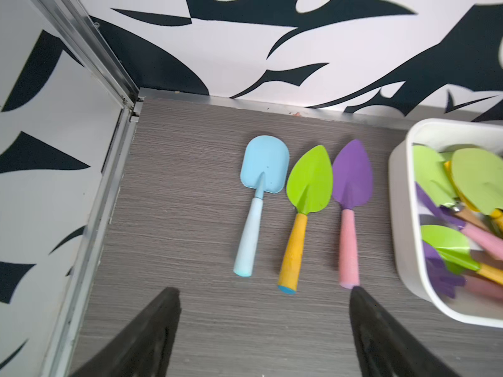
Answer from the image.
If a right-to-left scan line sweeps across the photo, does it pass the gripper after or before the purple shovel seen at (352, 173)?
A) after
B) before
A)

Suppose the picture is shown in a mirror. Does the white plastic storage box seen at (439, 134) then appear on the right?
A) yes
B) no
B)

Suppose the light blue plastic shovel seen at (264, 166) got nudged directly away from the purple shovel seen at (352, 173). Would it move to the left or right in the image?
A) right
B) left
B)

